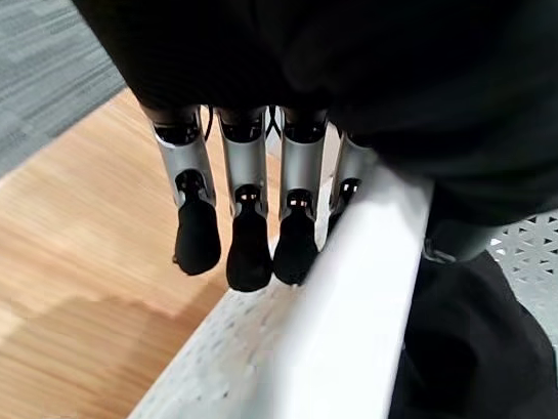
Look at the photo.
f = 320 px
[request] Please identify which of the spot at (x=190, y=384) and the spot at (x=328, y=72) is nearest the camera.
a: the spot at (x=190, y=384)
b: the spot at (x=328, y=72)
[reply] b: the spot at (x=328, y=72)
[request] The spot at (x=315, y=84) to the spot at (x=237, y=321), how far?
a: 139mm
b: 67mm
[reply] a: 139mm
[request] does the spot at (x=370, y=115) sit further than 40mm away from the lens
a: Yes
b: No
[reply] a: Yes
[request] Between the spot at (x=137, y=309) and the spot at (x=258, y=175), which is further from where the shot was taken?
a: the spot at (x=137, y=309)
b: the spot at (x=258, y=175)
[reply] a: the spot at (x=137, y=309)
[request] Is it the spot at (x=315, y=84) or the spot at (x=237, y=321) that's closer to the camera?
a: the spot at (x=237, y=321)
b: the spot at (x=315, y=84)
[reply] b: the spot at (x=315, y=84)
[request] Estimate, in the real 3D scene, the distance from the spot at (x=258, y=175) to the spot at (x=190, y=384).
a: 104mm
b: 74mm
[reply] a: 104mm
